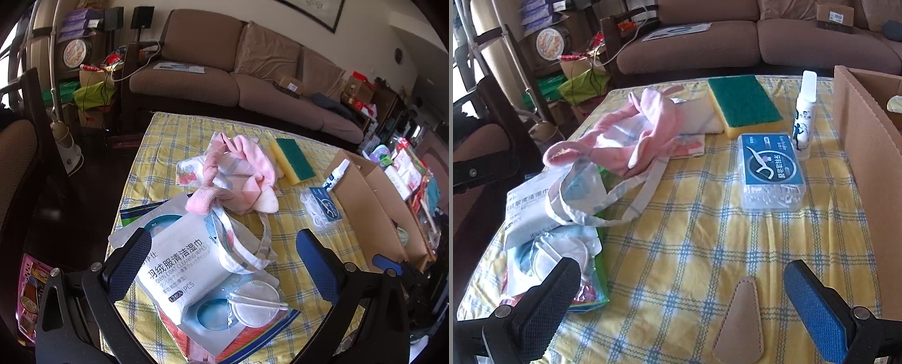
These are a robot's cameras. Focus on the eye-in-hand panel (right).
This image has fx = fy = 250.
Operator: What's the camera depth reading for the white spray bottle at 804,115? No need to be exact.
Robot: 9 inches
Operator: Along the viewing direction, how far away is the yellow-green sponge at 742,105? No need to be exact.
Robot: 11 inches
Operator: Tell me how far into the scene the tan leather sheath at 742,327 sits, measured from the camera. No need to be exact.
Robot: 6 inches
Operator: Which one is more distant from the lens: the brown sofa at 768,23 or the open cardboard box at 888,178?
Robot: the brown sofa
